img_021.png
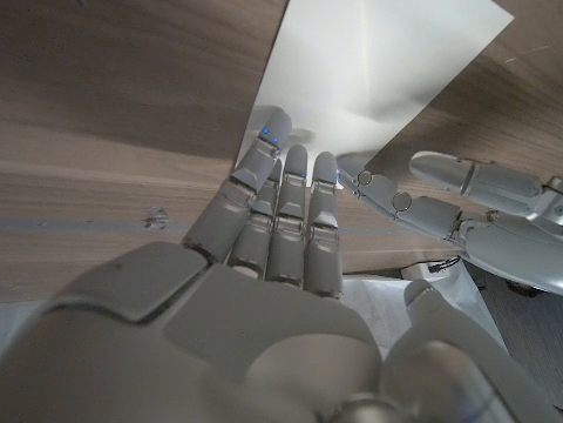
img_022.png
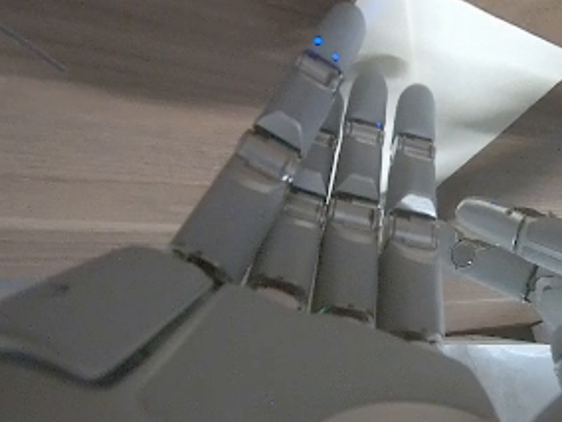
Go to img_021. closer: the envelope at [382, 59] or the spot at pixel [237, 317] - the spot at pixel [237, 317]
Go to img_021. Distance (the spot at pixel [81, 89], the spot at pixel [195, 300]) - 116 millimetres
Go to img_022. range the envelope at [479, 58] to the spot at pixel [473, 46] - 8 millimetres
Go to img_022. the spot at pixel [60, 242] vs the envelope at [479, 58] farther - the spot at pixel [60, 242]
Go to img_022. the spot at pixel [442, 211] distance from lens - 282 millimetres
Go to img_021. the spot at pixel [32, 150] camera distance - 153 millimetres
